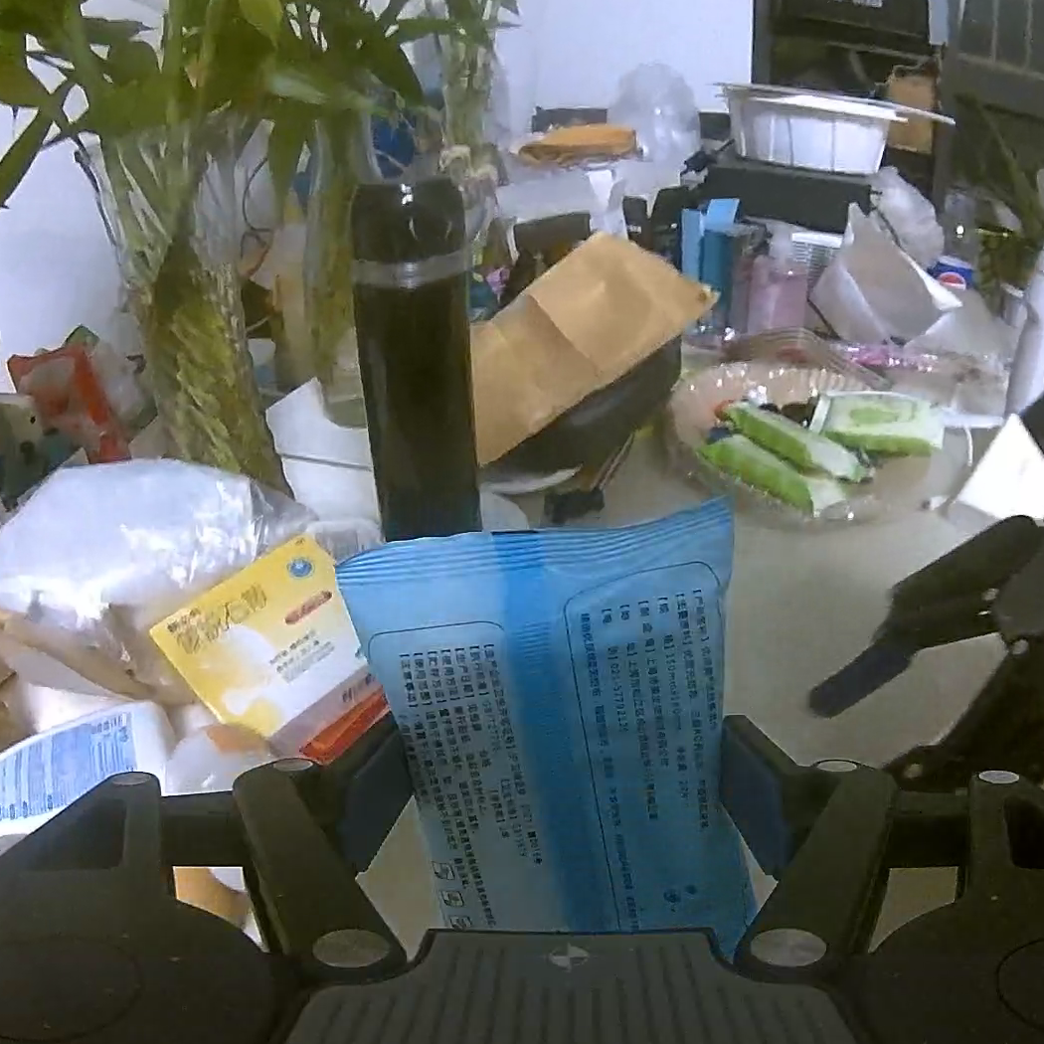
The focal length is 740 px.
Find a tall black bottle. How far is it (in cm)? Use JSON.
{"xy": [411, 240], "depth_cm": 32.2}
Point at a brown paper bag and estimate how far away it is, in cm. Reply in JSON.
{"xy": [614, 302], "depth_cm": 48.9}
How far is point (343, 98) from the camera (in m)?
0.328
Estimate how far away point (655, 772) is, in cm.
12.5
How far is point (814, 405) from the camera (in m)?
0.590
